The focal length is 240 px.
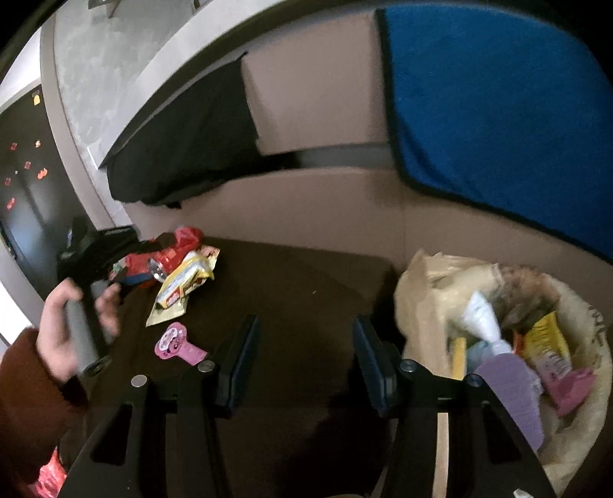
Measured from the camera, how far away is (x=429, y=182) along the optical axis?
0.593ft

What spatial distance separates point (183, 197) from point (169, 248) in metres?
0.109

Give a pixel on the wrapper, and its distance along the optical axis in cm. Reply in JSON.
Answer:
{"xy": [184, 283], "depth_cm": 28.0}

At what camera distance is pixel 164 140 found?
0.980 feet

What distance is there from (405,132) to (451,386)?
0.599 ft

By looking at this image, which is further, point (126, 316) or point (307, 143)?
point (126, 316)

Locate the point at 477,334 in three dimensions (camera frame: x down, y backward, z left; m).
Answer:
(0.069, -0.167, -0.161)

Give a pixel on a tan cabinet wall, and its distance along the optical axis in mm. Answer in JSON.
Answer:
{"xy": [325, 214], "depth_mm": 282}

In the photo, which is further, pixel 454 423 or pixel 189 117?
pixel 189 117

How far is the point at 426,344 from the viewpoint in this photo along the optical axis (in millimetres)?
126

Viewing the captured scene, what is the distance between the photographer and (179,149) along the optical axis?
29.6 cm

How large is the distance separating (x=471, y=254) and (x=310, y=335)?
19.4cm

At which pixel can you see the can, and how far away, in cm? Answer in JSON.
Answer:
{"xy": [160, 264], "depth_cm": 31.2}

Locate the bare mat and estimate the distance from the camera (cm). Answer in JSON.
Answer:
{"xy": [307, 283], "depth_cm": 27.8}

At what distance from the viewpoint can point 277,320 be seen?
246 mm

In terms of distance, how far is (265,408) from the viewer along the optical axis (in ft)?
0.559

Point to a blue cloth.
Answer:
(497, 115)

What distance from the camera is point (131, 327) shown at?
29.0 centimetres

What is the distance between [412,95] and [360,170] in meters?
0.099

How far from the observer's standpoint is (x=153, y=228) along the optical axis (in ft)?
2.086

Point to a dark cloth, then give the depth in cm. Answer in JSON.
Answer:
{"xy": [184, 160], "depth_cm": 30.6}

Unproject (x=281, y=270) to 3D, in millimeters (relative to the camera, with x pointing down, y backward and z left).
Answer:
(14, -310, 31)

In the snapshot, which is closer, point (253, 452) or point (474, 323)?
point (253, 452)
